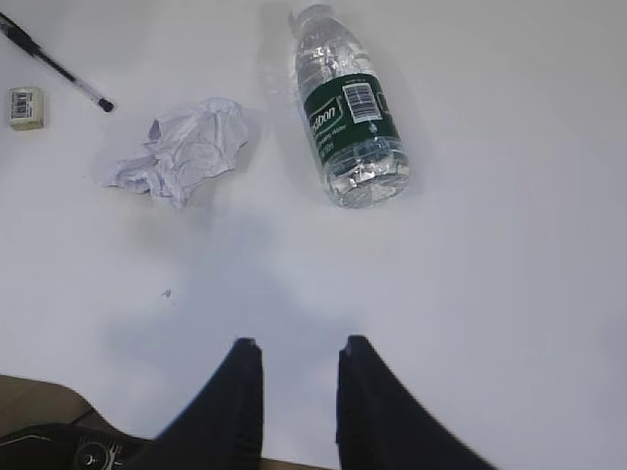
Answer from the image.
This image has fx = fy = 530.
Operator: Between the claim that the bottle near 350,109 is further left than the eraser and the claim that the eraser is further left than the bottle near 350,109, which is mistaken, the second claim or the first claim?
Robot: the first claim
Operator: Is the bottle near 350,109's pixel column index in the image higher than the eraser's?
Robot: yes
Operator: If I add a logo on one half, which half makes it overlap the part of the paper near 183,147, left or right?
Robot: left
